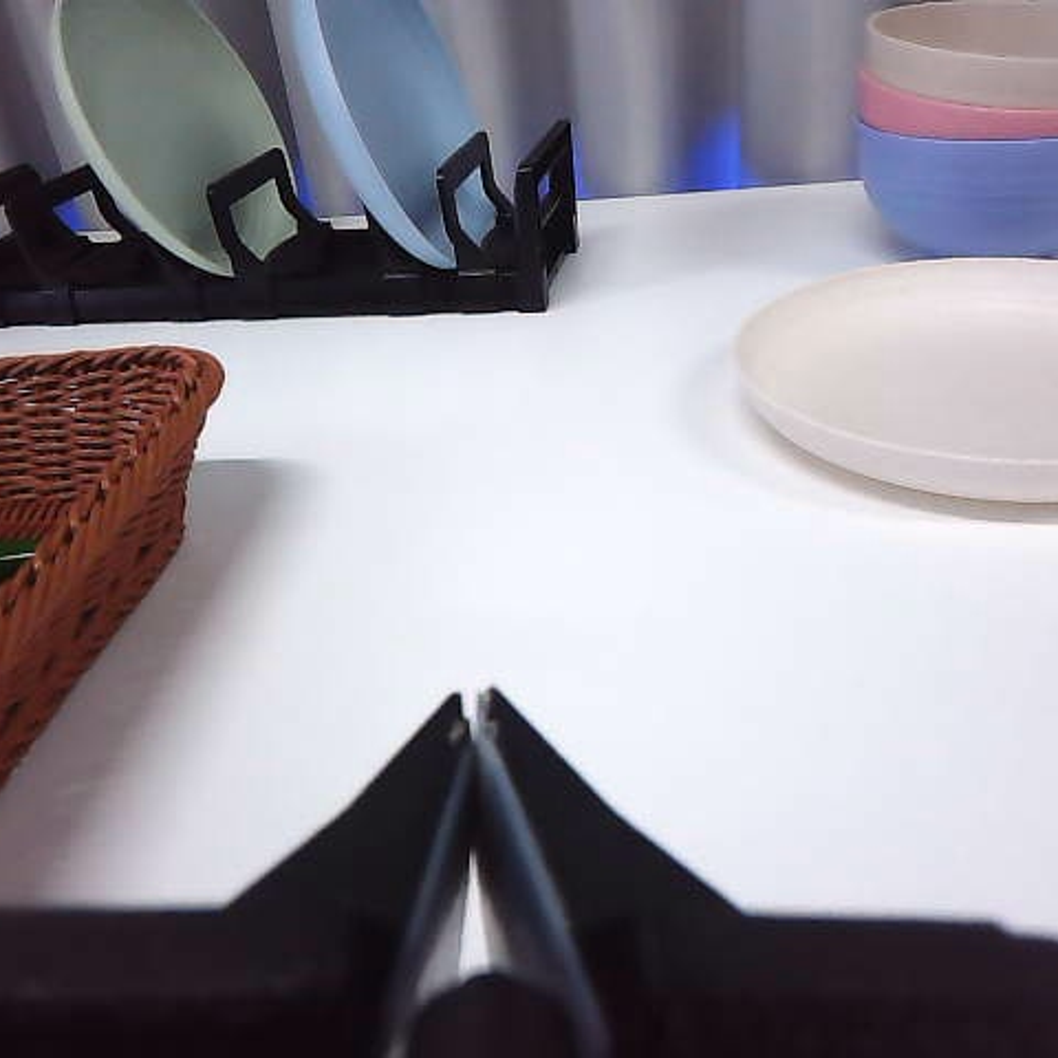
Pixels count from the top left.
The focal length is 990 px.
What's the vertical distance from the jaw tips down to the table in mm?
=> 109 millimetres
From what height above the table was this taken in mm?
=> 198 millimetres
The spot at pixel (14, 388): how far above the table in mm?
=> 58 millimetres
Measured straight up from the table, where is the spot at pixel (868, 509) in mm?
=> 0 millimetres
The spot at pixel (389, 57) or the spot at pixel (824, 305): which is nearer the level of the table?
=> the spot at pixel (824, 305)
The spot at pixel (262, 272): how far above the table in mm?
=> 27 millimetres
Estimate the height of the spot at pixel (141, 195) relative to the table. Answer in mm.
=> 82 millimetres
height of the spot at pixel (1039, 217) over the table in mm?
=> 38 millimetres
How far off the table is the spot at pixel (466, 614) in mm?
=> 0 millimetres
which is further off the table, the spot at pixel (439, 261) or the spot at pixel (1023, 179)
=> the spot at pixel (1023, 179)
